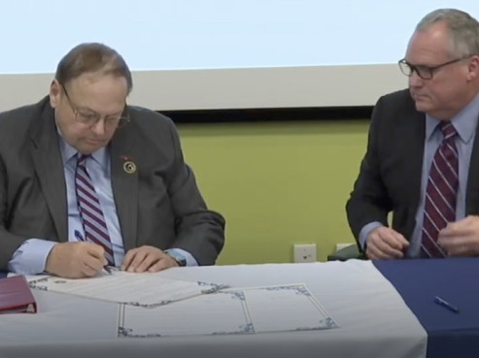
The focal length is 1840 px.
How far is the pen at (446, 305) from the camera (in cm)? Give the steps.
Edge pixels: (434, 297), (459, 311)
Real size across the view ≈ 5.7 cm
Apparent size = √((459 − 434)² + (311 − 297)²) = 29 px
Distance = focal length × real size ÷ apparent size = 1840 × 5.7 ÷ 29 = 361.7 cm
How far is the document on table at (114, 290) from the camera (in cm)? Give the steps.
Edge pixels: (26, 276), (215, 291)
Real size across the view ≈ 38.6 cm
Apparent size = √((215 − 26)² + (291 − 276)²) = 190 px
Distance = focal length × real size ÷ apparent size = 1840 × 38.6 ÷ 190 = 373.8 cm
